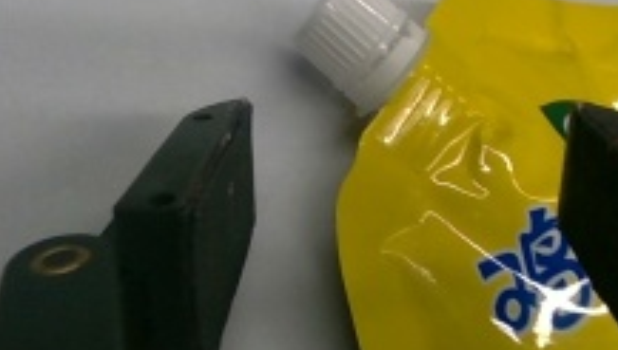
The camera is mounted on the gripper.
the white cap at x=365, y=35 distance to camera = 118 millimeters.
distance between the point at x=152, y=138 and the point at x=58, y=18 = 30 millimeters.
